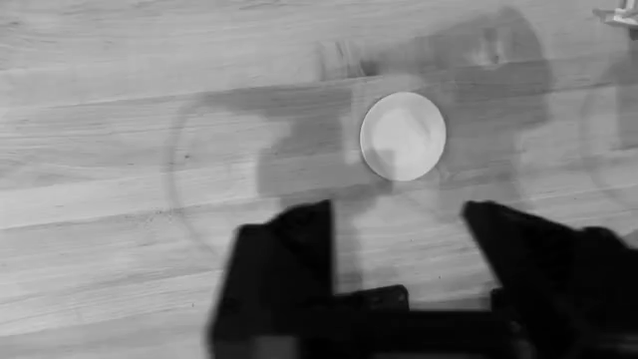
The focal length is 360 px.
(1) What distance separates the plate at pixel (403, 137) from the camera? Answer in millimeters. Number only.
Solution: 475
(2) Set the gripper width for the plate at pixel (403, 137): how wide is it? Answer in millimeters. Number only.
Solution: 115
